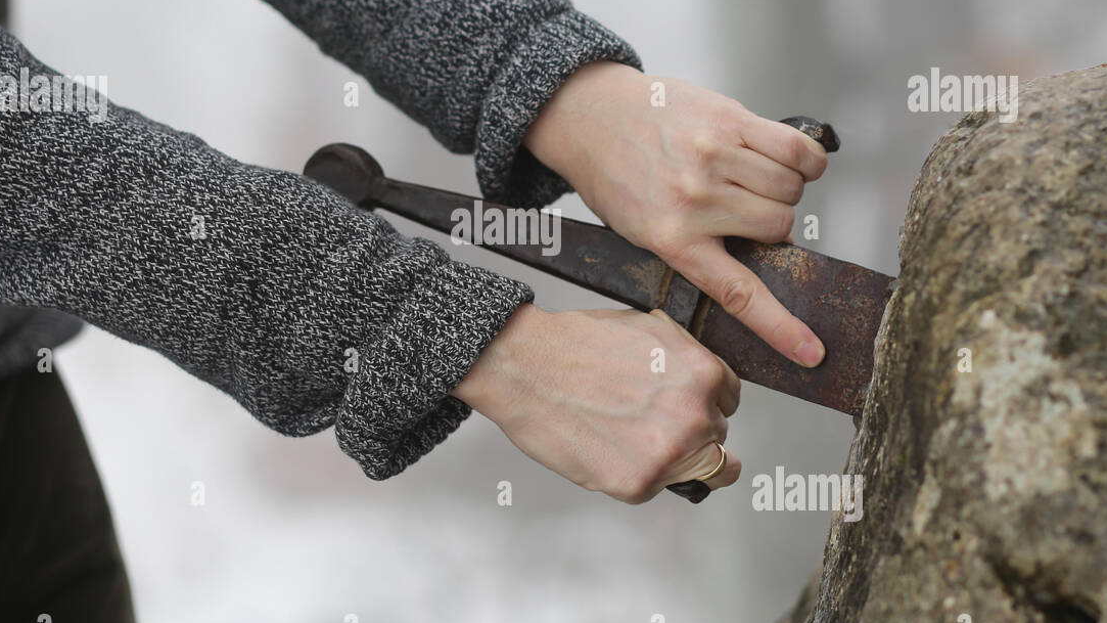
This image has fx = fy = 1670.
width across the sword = 7.1 inches.
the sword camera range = 30.7 inches.
